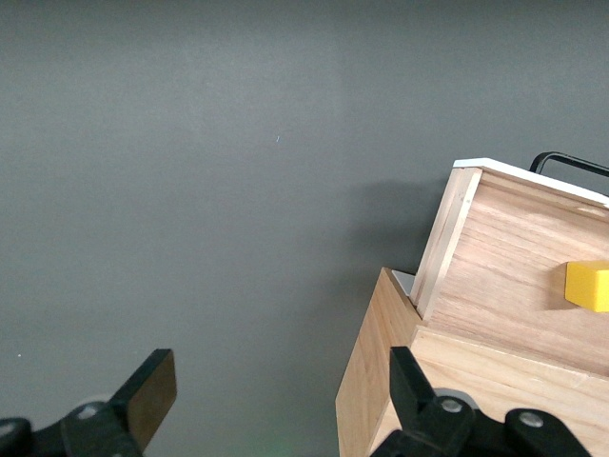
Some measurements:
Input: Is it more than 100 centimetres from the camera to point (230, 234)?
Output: No
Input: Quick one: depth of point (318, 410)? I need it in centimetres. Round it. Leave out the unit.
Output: 66
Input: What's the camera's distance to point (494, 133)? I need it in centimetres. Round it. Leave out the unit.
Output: 54
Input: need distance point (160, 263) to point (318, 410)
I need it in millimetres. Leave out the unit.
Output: 377
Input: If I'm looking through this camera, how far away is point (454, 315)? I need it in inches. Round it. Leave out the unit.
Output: 18
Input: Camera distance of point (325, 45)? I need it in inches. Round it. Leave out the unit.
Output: 20
